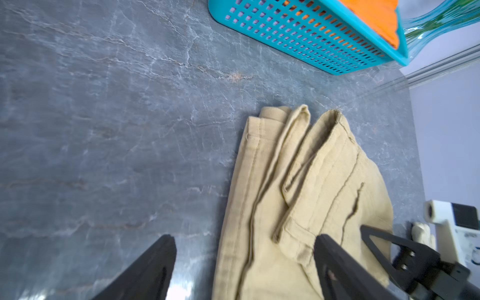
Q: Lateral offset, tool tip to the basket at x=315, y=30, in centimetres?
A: right by 10.0cm
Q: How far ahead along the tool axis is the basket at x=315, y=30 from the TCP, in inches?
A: 7.8in
